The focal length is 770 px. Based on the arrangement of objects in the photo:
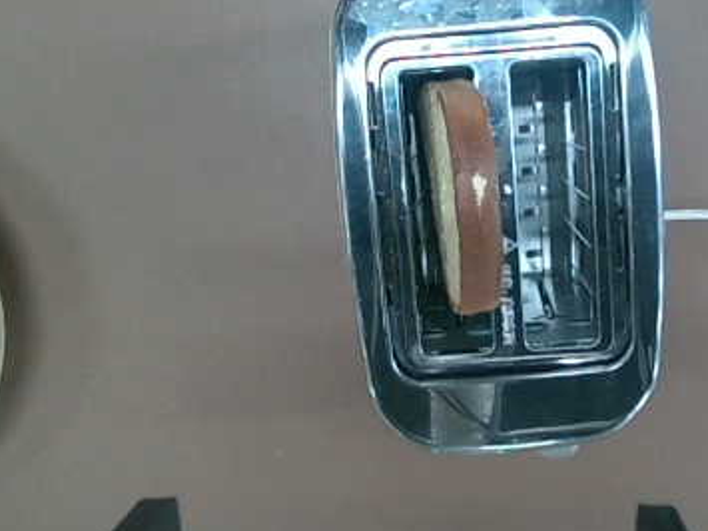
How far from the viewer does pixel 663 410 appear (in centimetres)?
55.5

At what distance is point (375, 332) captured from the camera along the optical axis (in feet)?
1.270

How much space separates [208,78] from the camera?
558 millimetres

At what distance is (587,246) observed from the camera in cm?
39.2

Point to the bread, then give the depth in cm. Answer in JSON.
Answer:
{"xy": [463, 198], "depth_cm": 31.7}

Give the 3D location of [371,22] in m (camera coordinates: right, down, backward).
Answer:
(0.009, -0.113, -0.357)

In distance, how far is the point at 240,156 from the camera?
56.6cm

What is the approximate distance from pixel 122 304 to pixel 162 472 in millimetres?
133

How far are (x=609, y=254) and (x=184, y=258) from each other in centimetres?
32.7

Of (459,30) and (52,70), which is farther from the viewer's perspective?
(52,70)

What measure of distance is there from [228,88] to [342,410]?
0.815ft

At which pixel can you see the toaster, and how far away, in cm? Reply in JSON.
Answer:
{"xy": [499, 58], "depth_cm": 35.1}

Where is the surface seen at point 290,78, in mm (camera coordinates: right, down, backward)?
(-43, -131, -550)

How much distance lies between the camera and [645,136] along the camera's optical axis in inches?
13.77

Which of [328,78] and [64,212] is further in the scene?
[64,212]

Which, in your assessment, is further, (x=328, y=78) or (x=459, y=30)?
(x=328, y=78)

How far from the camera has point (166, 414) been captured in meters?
0.612

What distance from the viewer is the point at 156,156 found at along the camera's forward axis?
57.5 cm

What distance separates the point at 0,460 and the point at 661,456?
506 millimetres
